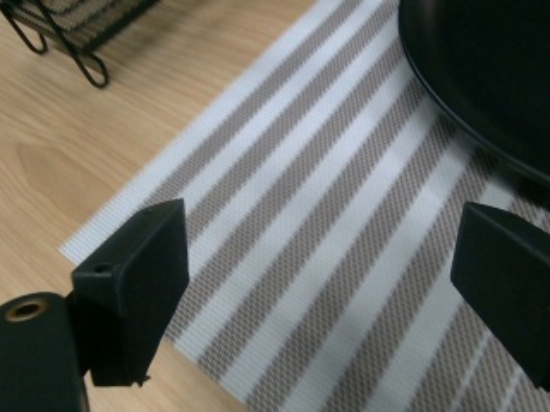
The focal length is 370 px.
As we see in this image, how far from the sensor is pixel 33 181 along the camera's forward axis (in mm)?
189

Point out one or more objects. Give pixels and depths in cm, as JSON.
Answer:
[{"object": "plate", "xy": [538, 86], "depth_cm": 17.6}]

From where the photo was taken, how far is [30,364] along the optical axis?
5.1cm

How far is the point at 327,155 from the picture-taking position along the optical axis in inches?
6.97

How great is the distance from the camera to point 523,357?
0.073 metres

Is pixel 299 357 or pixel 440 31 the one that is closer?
pixel 299 357

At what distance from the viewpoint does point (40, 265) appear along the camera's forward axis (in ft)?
0.540

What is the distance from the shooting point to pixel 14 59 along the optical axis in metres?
0.243

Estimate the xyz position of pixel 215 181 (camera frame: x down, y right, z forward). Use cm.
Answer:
(-1.2, -2.8, 17.7)

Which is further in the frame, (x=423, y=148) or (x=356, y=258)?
(x=423, y=148)

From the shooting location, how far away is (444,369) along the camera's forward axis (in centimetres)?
12.6

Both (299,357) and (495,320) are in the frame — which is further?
(299,357)

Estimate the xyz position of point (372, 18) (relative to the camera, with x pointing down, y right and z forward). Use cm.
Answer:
(-11.4, 5.9, 22.4)

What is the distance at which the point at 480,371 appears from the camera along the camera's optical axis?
0.409 feet

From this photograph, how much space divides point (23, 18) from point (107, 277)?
0.219m

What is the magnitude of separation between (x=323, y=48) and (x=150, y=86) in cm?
10.2

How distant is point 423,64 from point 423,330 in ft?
0.378

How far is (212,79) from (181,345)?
0.143 m
